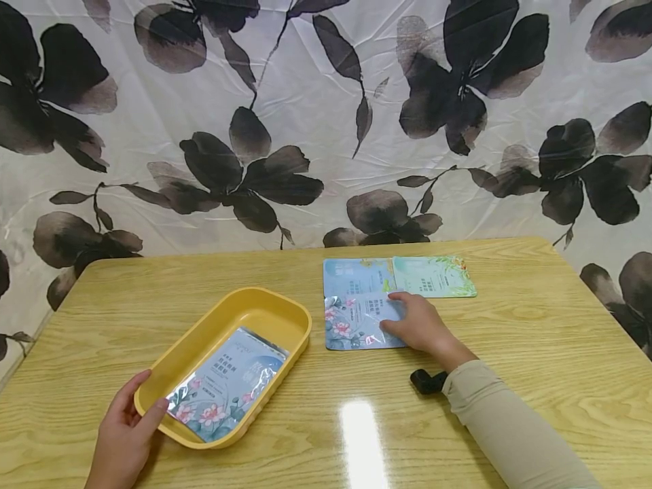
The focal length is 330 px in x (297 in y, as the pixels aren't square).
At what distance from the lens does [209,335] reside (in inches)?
21.51

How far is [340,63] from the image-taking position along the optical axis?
0.457 meters

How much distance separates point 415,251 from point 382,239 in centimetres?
7.7

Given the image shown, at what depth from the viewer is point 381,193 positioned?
2.071 ft

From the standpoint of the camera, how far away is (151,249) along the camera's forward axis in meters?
0.709

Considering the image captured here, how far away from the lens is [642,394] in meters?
0.469

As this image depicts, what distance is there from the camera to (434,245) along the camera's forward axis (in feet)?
2.374

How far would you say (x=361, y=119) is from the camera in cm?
52.4

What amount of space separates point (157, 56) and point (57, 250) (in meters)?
0.461

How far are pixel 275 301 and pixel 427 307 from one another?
0.857 feet

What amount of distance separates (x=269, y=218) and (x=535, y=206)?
1.801 ft

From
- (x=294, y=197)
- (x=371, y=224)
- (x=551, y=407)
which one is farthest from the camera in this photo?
(x=371, y=224)

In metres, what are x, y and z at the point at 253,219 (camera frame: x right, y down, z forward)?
(-0.143, -0.056, 0.659)

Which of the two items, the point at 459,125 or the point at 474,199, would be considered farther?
the point at 474,199

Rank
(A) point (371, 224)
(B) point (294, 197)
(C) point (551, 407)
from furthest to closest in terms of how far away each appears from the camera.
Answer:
1. (A) point (371, 224)
2. (B) point (294, 197)
3. (C) point (551, 407)

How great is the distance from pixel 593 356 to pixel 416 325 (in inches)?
12.12

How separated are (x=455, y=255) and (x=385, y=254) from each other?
0.483 ft

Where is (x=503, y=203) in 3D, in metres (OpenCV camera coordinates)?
(0.364, -0.094, 0.665)

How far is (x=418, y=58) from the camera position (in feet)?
1.523

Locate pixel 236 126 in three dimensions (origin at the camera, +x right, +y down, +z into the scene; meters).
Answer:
(-0.138, -0.204, 0.518)

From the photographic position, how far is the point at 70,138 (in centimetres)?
52.9

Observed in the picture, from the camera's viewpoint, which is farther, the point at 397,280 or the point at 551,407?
the point at 397,280
